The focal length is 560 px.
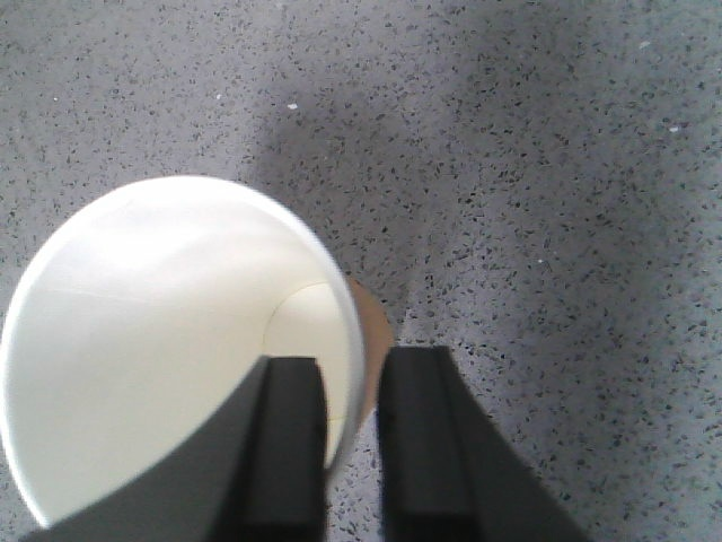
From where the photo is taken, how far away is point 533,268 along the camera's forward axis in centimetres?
23.5

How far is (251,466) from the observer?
7.4 centimetres

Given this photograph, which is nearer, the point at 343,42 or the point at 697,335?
the point at 697,335

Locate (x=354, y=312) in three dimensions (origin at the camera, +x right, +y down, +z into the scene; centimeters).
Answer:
(0.1, 1.2, 10.5)

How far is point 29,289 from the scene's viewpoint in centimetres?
12.7

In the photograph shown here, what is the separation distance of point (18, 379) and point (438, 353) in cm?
9.8

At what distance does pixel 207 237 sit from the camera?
15.0 cm

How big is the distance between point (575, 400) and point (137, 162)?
235 millimetres

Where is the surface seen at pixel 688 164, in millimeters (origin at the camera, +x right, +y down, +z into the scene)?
(137, -35, 226)

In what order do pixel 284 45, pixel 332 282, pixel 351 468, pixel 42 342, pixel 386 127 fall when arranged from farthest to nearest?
pixel 284 45 → pixel 386 127 → pixel 351 468 → pixel 42 342 → pixel 332 282

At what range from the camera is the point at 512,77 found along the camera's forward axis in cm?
24.9

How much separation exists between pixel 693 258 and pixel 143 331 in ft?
0.67

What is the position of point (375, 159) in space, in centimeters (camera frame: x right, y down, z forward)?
(1.3, -4.2, 25.9)

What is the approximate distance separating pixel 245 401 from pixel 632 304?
187 mm

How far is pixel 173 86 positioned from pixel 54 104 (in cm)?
7.2

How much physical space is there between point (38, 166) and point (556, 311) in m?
0.27

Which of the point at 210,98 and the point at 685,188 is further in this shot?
the point at 210,98

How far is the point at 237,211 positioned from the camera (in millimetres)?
131

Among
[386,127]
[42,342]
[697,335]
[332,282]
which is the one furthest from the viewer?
[386,127]

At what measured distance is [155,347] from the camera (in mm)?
168

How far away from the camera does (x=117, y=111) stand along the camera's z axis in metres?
0.30

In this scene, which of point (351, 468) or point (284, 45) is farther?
point (284, 45)

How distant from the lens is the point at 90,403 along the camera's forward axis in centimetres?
14.9
